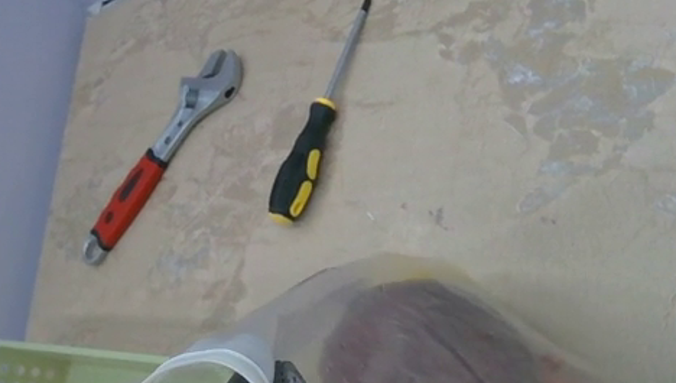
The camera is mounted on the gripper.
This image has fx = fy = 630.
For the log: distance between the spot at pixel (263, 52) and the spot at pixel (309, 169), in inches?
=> 6.2 in
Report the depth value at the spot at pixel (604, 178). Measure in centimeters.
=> 38.6 cm
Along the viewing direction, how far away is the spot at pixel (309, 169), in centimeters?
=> 48.6 cm
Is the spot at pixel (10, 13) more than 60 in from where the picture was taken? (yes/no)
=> No
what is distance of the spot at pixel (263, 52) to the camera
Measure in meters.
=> 0.585 m
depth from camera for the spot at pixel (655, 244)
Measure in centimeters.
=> 36.0 cm
